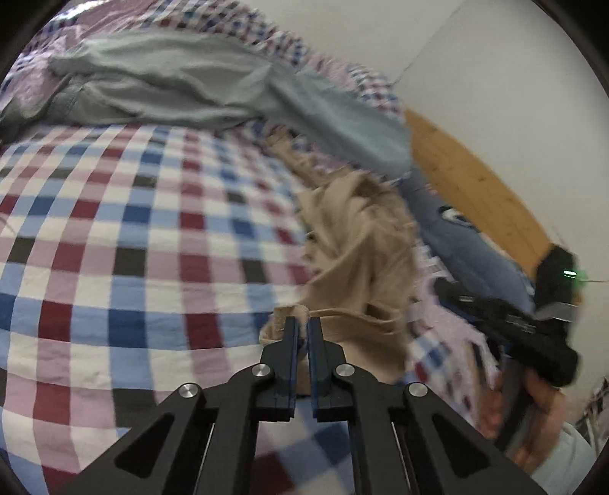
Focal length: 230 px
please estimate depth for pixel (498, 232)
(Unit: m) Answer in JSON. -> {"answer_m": 0.676}
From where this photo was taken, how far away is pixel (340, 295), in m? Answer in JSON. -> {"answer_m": 0.202}
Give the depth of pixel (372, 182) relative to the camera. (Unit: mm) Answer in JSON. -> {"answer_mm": 341}
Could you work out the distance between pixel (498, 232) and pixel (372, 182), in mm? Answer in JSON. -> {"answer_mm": 751}
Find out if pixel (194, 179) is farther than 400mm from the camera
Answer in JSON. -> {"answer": false}
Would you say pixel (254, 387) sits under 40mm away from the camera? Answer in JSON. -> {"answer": false}
